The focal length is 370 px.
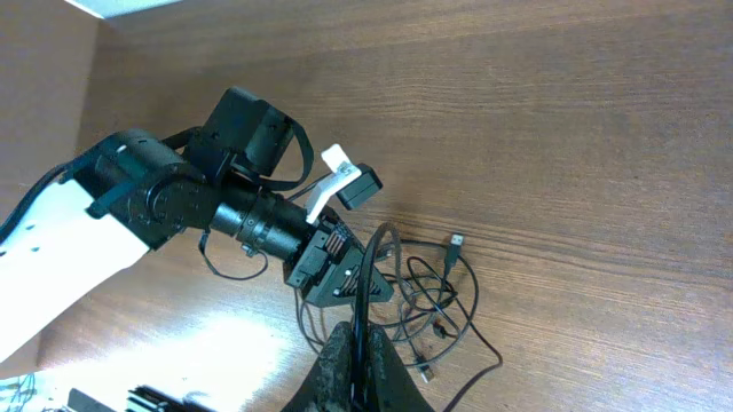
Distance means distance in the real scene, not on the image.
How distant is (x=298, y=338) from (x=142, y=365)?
1.135ft

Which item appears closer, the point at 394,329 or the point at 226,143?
the point at 226,143

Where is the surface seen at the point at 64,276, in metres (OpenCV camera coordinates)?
(-0.192, 0.046, 0.236)

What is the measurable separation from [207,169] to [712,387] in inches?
18.87

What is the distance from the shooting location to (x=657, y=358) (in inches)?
13.81

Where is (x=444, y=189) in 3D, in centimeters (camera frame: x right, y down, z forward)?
(10.2, -1.9, 46.3)

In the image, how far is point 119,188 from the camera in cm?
24.1

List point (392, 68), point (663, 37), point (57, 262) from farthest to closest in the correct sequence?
point (392, 68) > point (663, 37) > point (57, 262)

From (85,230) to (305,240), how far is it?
0.164 metres

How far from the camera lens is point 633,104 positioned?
1.271ft

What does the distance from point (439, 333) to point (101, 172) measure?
0.374m

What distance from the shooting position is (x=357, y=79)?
542 millimetres

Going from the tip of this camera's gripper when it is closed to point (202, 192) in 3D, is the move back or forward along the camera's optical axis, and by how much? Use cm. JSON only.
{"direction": "forward", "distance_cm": 18.2}

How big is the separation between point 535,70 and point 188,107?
596 millimetres

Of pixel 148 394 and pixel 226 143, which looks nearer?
pixel 226 143

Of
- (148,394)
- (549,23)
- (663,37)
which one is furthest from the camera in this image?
(148,394)

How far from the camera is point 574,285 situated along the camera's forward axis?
0.389m

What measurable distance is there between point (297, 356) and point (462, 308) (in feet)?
0.806

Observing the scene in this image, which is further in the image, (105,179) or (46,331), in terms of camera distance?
(46,331)

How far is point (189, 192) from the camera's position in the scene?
0.268 m

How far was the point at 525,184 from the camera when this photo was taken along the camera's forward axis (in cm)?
42.3

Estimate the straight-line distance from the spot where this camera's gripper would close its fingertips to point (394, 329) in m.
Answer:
0.394

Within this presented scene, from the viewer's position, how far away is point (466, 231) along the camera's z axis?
0.445 meters

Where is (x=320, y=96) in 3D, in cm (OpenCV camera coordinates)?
(-6.6, -16.5, 56.7)

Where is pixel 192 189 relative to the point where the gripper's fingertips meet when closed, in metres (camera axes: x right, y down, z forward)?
(-0.124, -0.046, 0.175)

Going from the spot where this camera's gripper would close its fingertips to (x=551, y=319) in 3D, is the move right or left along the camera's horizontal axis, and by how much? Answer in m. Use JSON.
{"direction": "right", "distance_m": 0.201}

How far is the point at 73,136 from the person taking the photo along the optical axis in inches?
32.94
